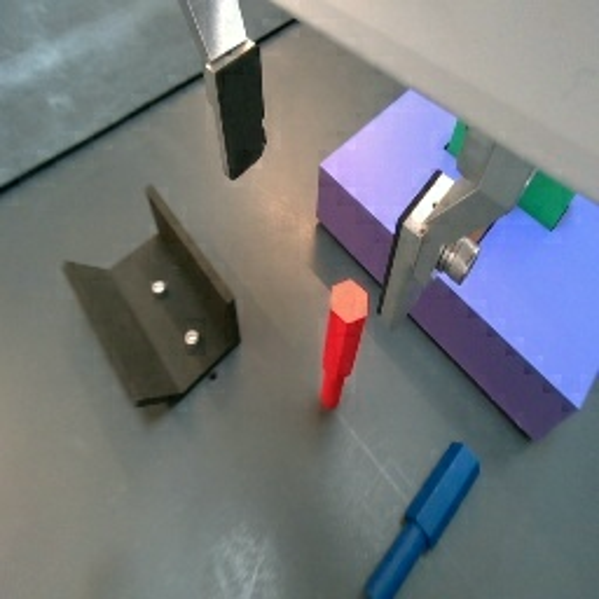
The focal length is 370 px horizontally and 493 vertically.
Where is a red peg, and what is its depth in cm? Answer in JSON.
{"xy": [347, 312], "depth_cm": 19.8}
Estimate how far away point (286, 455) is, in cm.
26.5
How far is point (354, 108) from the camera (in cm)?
44.5
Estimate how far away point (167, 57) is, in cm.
44.1
